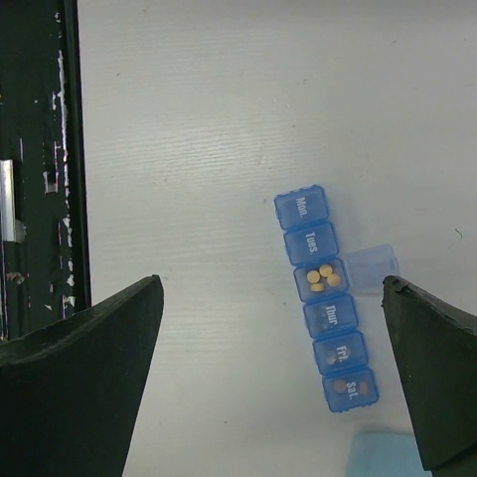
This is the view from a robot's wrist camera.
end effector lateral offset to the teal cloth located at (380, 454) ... Right by 3.2 in.
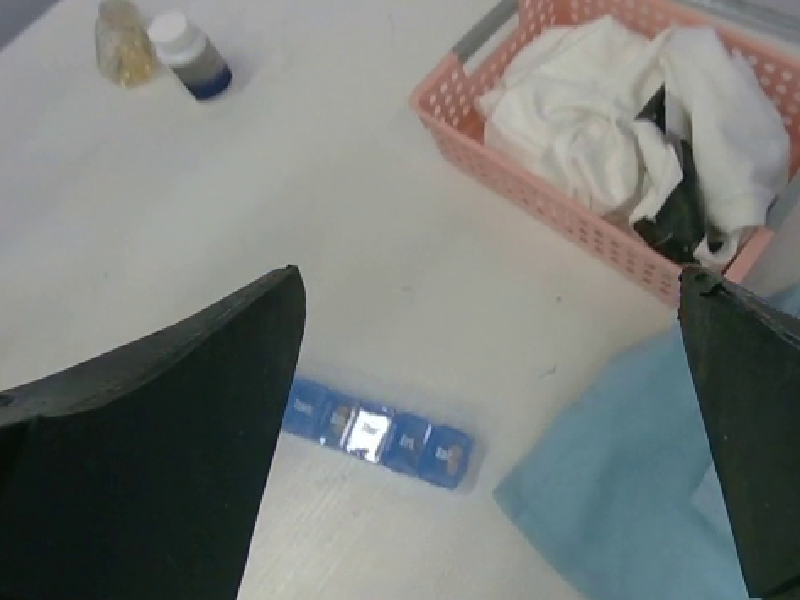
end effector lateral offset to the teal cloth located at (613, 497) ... Right by 3.1 in.
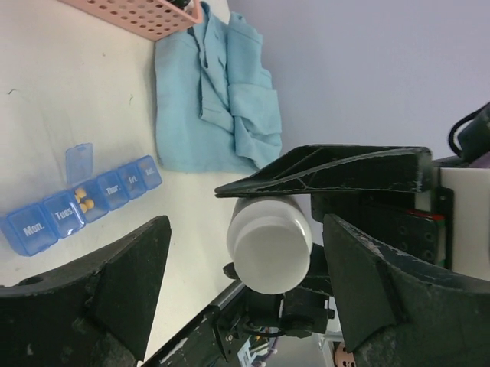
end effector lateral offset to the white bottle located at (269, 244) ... Right by 0.5 in.
